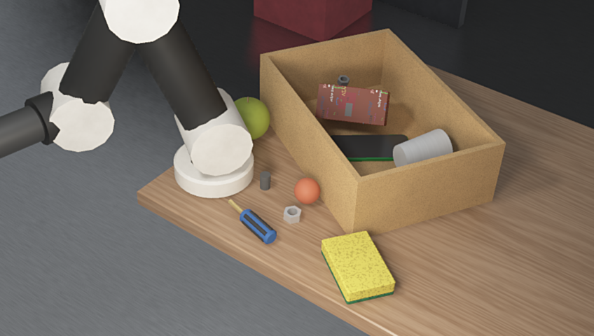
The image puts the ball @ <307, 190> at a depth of 1.35 m.
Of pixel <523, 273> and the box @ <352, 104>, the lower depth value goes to pixel <523, 273>.
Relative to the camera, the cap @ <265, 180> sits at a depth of 1.39 m.
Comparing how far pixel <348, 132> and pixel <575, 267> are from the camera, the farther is pixel <348, 132>.
